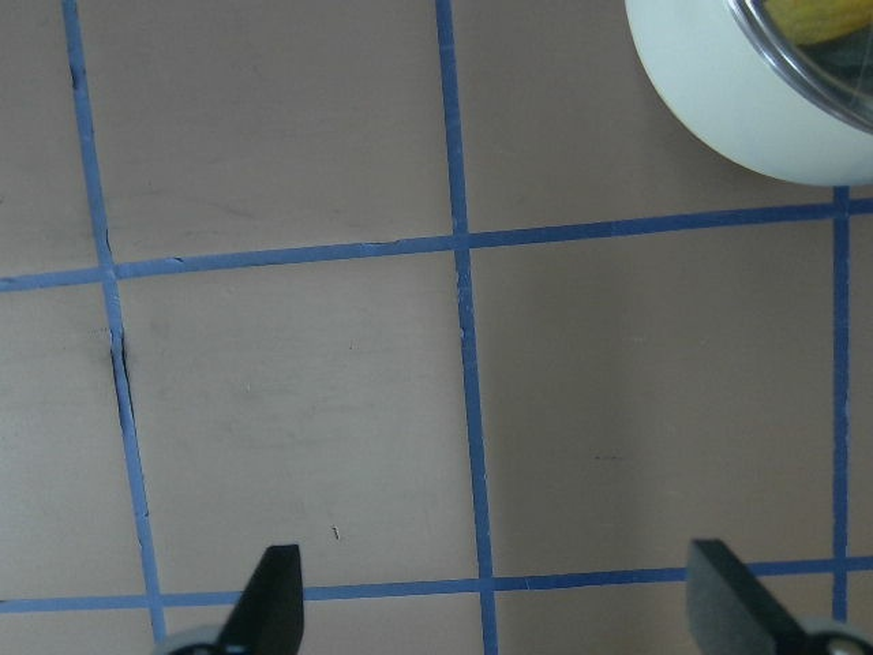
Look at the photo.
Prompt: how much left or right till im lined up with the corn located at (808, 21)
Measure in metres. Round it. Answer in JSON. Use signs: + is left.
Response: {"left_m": -0.18}

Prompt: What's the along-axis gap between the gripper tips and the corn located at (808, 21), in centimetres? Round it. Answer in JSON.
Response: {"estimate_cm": 18}

